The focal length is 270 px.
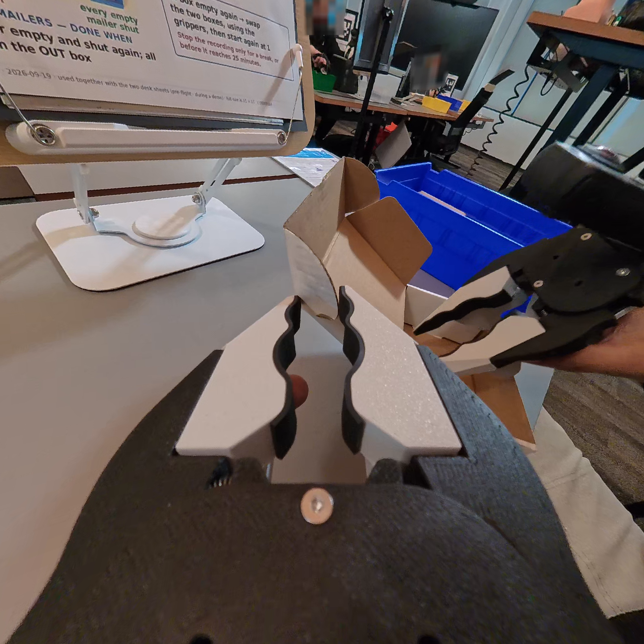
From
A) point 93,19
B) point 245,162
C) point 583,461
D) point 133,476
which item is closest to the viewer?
point 133,476

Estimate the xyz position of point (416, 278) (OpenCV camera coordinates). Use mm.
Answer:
(149, -69, 427)

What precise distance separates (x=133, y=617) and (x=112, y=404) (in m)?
0.209

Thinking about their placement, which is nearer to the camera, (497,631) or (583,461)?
(497,631)

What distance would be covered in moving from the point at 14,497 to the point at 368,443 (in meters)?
0.219

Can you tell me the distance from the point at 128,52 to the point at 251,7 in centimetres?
12.5

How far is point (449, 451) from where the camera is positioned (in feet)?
0.209

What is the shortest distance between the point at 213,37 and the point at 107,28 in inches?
3.12

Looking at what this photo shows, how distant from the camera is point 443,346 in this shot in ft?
0.985

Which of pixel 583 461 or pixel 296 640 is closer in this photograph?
pixel 296 640

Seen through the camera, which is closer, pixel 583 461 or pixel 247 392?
pixel 247 392

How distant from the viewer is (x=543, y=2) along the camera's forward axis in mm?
4544

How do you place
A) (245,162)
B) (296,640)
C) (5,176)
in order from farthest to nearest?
(245,162)
(5,176)
(296,640)

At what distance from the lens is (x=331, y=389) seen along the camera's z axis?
0.832 ft

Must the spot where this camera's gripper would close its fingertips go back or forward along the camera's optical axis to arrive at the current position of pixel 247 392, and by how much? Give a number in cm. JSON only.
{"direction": "back", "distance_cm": 7.5}

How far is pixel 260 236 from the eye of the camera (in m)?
0.399

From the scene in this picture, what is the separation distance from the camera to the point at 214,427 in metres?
0.068

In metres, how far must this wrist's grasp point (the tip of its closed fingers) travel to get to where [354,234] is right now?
0.135

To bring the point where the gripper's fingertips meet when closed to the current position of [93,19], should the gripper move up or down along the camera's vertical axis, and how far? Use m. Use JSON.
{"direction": "up", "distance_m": 0.179}

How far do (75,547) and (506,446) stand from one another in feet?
0.295

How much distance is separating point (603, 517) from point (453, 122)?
4.125 metres

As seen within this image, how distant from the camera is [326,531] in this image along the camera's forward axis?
0.155 feet

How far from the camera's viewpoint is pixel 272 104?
0.901ft

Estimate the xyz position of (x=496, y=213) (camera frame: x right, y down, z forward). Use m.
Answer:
(0.326, -0.203, 0.506)

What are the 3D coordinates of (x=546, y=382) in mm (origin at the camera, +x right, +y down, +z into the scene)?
(273, 74, 328)

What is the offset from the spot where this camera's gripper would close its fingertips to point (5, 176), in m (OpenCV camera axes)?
(-0.423, -0.180, 0.209)

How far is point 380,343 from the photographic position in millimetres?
97
